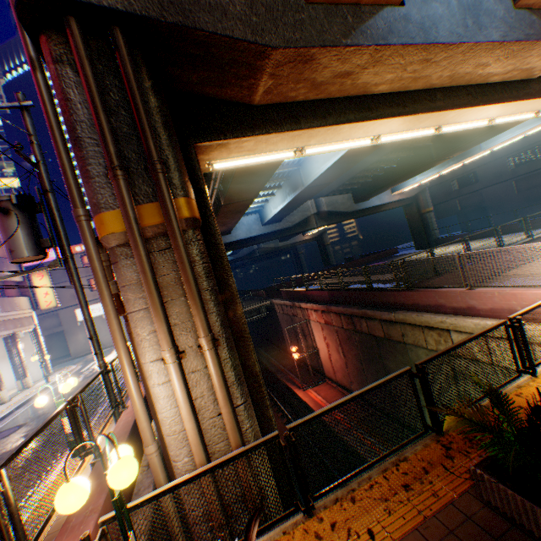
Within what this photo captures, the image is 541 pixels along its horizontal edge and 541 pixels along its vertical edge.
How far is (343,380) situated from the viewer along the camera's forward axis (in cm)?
1859

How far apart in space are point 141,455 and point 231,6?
8883 mm

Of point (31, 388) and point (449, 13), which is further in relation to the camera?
point (31, 388)

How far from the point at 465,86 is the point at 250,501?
11.0m

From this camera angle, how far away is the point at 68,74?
392 centimetres

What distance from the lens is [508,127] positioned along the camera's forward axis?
1686 cm

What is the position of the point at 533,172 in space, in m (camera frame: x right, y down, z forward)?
(30.92, -11.47, 31.77)

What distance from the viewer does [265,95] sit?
17.8 ft

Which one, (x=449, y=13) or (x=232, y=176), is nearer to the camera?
(x=449, y=13)

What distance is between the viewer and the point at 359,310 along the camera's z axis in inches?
554

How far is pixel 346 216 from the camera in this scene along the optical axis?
31766 millimetres

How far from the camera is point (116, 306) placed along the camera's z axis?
444 centimetres

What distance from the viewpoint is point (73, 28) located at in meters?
3.75

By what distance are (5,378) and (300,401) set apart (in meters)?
23.8

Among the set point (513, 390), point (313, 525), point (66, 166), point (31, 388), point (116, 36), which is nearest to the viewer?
point (313, 525)

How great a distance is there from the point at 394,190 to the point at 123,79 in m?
32.9

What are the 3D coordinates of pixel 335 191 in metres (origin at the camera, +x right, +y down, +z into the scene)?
(7.04, -8.61, 29.45)

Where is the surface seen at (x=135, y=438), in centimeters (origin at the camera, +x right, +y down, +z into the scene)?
(-307, 382, 616)

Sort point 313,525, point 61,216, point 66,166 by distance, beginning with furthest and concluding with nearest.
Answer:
1. point 61,216
2. point 66,166
3. point 313,525

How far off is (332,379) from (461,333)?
12.8m

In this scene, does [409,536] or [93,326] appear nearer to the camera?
[409,536]

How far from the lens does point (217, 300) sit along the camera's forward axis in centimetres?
451

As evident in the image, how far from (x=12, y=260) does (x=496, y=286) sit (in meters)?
13.1
